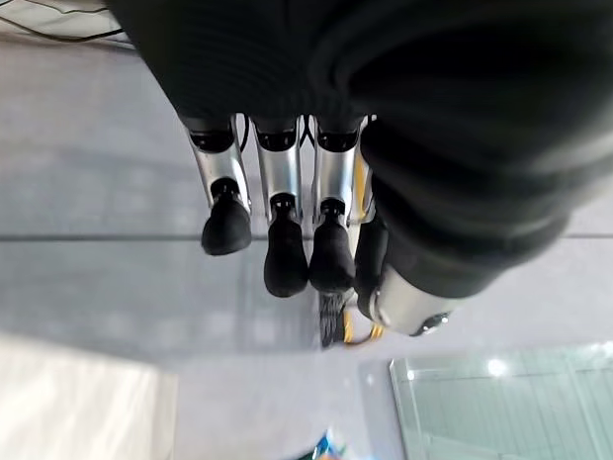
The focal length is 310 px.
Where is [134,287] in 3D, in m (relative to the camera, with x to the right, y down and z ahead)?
(-0.242, 0.082, 0.438)

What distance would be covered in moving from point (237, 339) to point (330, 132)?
383 mm

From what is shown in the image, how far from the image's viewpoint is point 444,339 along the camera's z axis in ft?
1.57

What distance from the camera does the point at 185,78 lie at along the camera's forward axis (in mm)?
77

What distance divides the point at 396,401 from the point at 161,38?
501mm

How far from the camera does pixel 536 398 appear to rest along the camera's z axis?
465 mm

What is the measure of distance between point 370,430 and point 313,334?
6.05 inches

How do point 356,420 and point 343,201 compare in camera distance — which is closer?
point 343,201

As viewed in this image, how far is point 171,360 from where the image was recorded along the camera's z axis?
409mm

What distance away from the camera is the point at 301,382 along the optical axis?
1.410 feet

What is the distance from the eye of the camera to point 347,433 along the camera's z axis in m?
0.41

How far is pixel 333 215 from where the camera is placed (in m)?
0.15

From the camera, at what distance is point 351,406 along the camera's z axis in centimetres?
43.0

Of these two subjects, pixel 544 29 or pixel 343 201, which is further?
pixel 343 201

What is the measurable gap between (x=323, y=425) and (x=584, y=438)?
0.42 m

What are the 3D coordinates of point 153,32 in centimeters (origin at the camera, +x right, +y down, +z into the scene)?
(-3.0, -3.9, 6.5)

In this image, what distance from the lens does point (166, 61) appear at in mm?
72

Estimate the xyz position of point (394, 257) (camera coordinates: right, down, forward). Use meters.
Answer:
(0.025, 0.008, 0.087)

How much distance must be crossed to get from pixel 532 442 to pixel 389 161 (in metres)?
0.60

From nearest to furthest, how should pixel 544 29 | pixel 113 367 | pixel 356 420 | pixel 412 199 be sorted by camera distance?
pixel 544 29 < pixel 412 199 < pixel 113 367 < pixel 356 420

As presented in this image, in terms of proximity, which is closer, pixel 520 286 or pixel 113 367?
pixel 113 367

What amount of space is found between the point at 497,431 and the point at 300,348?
0.32 m

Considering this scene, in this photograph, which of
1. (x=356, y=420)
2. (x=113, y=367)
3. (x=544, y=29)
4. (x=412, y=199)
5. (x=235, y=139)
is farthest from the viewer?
(x=356, y=420)
